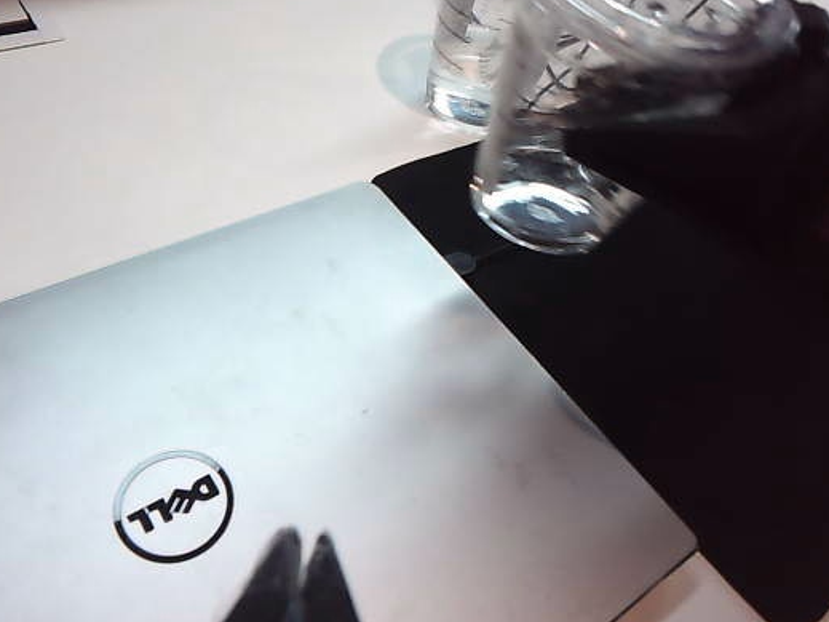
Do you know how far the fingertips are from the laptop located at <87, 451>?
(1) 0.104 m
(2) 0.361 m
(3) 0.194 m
3
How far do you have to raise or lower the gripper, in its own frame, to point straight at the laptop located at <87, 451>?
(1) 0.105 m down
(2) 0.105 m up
1
